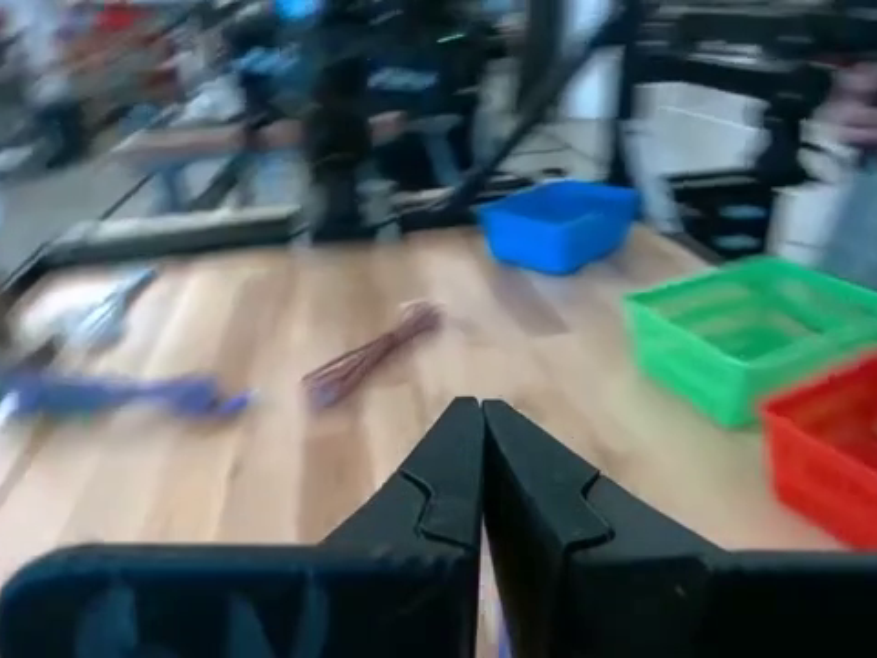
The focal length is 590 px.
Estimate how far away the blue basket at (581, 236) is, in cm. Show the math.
Physical size ~ 17.0 cm
Edges: (489, 249), (636, 204)
Apparent size = sqrt((636 - 489)**2 + (249 - 204)**2) = 154 px
Distance = focal length * physical size / apparent size = 590 * 17.0 / 154 = 65.1 cm
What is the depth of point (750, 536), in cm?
29.5
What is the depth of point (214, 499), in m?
0.347
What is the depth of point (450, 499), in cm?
6.9
